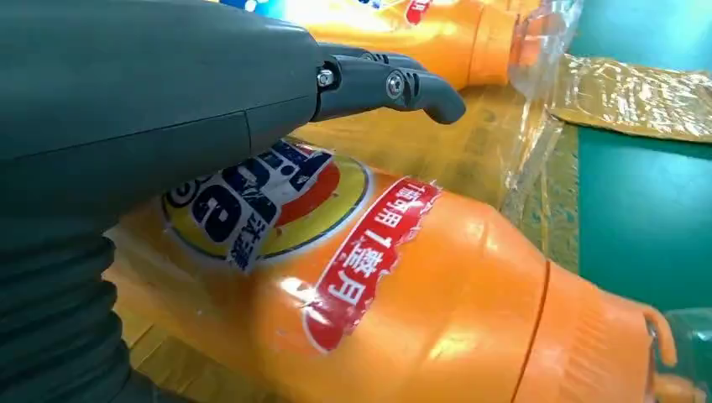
Input: Check: point (588, 269) nearer than 0.06 meters to camera?
Output: No.
